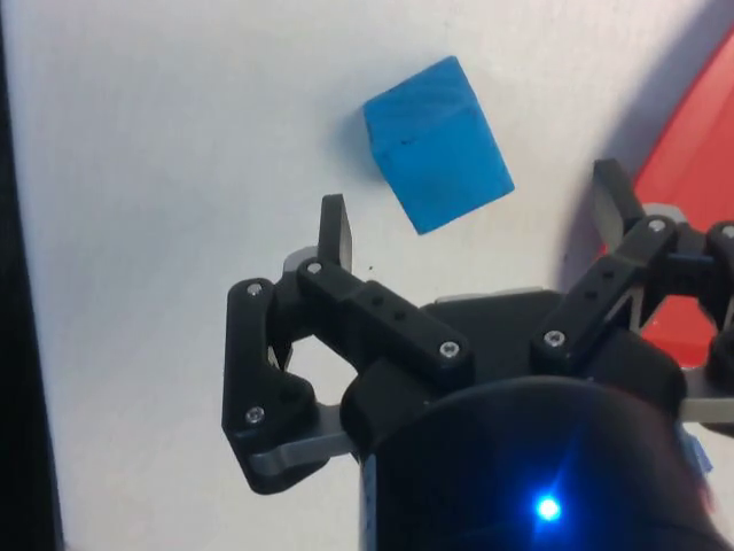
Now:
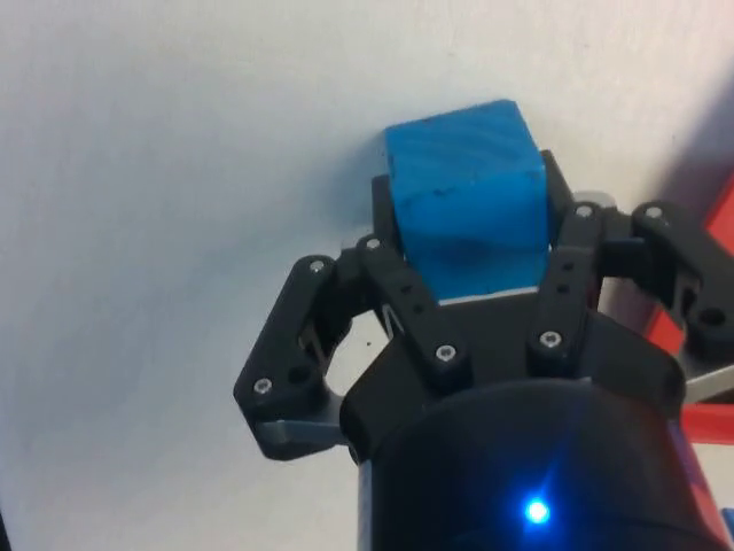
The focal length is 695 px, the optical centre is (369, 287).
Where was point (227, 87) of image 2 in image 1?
[269, 44]
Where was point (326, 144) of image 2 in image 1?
[345, 93]
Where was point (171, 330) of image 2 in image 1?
[209, 249]
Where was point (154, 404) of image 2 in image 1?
[189, 315]
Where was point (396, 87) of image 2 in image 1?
[402, 48]
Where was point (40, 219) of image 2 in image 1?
[111, 148]
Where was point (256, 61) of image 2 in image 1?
[294, 23]
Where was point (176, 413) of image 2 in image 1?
[207, 324]
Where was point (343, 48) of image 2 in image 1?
[362, 15]
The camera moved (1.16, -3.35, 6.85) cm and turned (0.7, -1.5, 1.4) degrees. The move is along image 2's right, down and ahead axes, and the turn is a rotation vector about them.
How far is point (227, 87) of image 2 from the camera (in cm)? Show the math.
In image 1: (269, 44)
Lens distortion: small
With the camera's turn undone = (269, 44) rotated by (-0.7, 1.5, -1.4) degrees = (282, 57)
Disparity in x = 282 - 227 = 55 px
Pixels from centre = 282 - 369 = -87 px
Depth = (focal length * move right - pixels from centre * move ahead) / disparity = (695 * 1.16 - (-87) * 6.85) / 55 = (806.2 - (-595.95)) / 55 = 1402.15 / 55 = 25.5 cm
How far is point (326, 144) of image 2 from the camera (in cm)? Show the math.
In image 1: (345, 93)
Lens distortion: small
With the camera's turn undone = (345, 93) rotated by (-0.7, 1.5, -1.4) degrees = (359, 103)
Disparity in y = 103 - 144 = -41 px
Pixels from centre = 103 - 287 = -184 px
Depth = (focal length * move down - pixels from centre * move ahead) / disparity = (695 * (-3.35) - (-184) * 6.85) / (-41) = (-2328.25 - (-1260.4)) / (-41) = -1067.85 / (-41) = 26.0 cm
